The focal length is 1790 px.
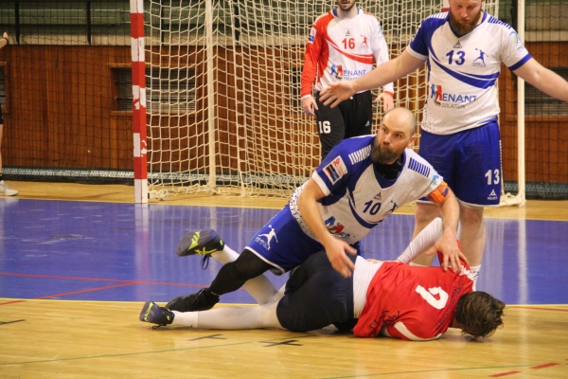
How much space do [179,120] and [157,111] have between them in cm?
49

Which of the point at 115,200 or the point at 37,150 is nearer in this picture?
the point at 115,200

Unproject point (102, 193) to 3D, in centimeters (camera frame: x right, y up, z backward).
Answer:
(-230, -5, -2275)

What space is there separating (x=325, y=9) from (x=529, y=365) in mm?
14944

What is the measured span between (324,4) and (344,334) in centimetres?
1320

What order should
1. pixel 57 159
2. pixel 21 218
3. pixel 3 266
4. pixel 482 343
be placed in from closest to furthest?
1. pixel 482 343
2. pixel 3 266
3. pixel 21 218
4. pixel 57 159

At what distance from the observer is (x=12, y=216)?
18.4 metres

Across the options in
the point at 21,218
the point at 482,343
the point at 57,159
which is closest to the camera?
the point at 482,343

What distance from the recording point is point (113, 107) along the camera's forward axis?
26.7m

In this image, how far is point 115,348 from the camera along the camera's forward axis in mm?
8312

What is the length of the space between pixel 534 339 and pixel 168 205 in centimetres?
1191

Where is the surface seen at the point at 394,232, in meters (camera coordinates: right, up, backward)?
(0.99, -0.39, -16.17)

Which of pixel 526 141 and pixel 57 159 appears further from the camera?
pixel 57 159

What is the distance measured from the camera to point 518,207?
1972 centimetres

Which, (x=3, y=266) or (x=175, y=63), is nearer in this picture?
(x=3, y=266)

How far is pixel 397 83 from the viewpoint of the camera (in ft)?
74.8

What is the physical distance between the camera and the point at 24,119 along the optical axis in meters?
27.7

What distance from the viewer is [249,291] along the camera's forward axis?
9.57 metres

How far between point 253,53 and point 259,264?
1536 cm

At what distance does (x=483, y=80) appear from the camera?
1003 centimetres

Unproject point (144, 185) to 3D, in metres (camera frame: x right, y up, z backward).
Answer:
(-1.59, 0.05, -20.41)

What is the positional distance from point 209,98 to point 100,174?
4.04 m

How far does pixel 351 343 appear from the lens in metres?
8.54
